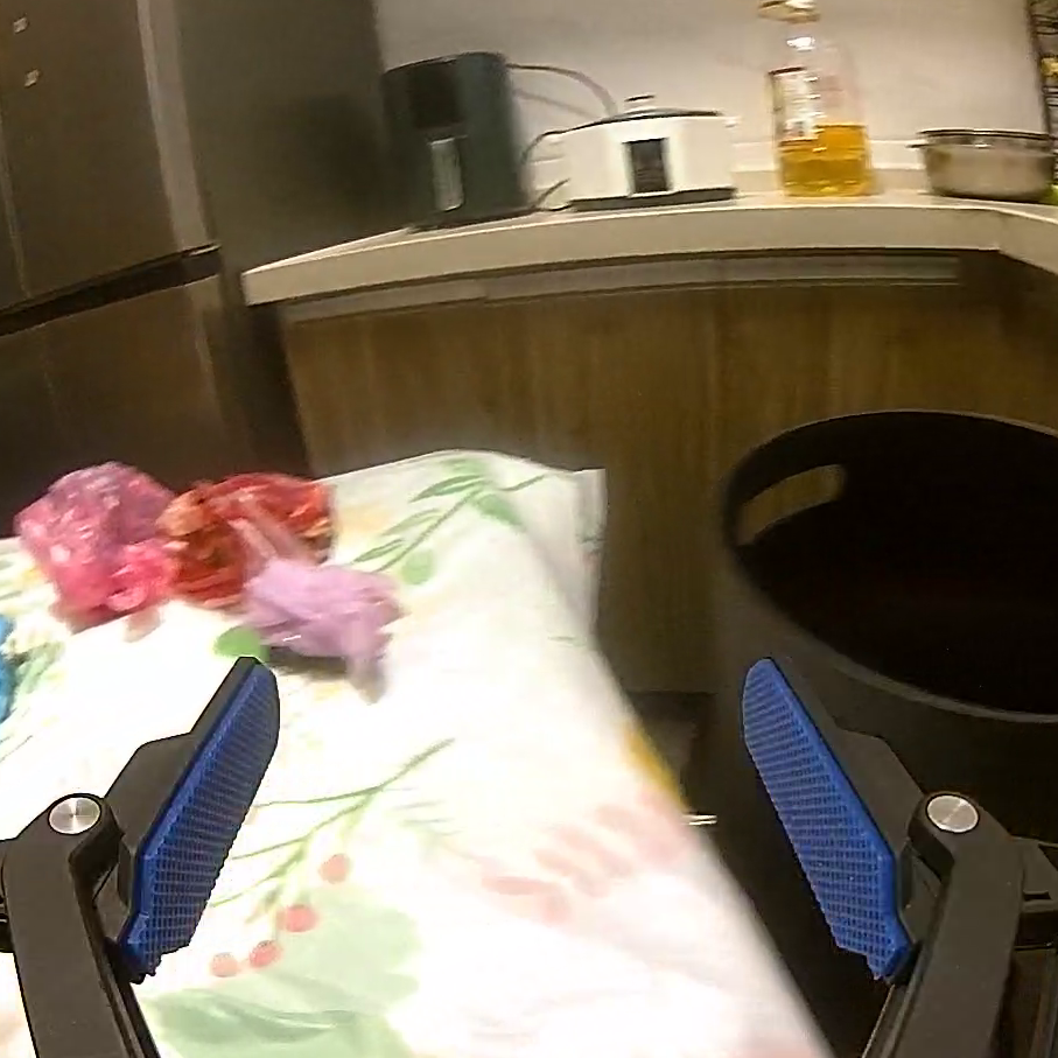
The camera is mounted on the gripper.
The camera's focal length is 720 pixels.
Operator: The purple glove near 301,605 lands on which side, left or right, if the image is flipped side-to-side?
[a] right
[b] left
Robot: [a]
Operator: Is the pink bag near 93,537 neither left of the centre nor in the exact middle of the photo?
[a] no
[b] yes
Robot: [a]
